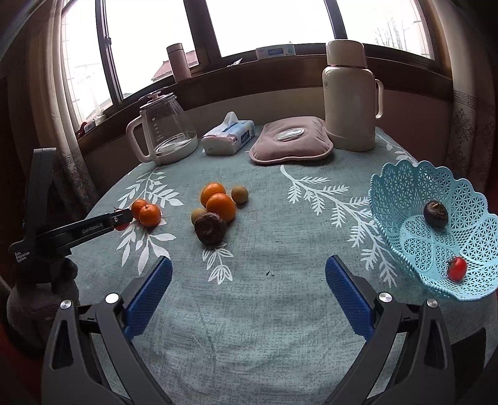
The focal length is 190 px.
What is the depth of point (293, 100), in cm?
55.4
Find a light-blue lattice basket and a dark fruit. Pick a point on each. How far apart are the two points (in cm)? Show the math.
Light-blue lattice basket: pixel (400, 193), depth ≈ 20.0 cm
Dark fruit: pixel (210, 226), depth ≈ 23.1 cm
Offset in the image plane ≈ 25.8 cm
Depth offset = 23.1 - 20.0 = 3.1 cm
Straight-line distance = √(offset in the image plane² + depth offset²) = √(25.8² + 3.1²) = 26.0 cm
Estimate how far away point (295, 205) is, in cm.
26.0
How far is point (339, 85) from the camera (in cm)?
29.4
